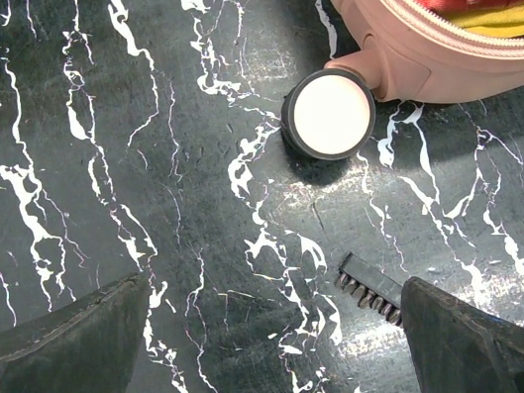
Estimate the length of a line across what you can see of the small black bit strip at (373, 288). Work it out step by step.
Real size ≈ 2.8 cm
Edges: (361, 308), (383, 275)
Size in pixels = √((383 - 361)² + (308 - 275)²) = 40 px
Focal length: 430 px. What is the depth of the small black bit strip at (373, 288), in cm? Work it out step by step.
Distance = focal length × real size / size in pixels = 430 × 2.8 / 40 = 30.1 cm
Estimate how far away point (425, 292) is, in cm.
12.7
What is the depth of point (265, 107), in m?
0.31
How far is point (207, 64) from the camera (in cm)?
31.4
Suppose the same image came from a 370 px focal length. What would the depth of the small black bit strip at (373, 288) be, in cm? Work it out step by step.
Distance = focal length × real size / size in pixels = 370 × 2.8 / 40 = 25.9 cm
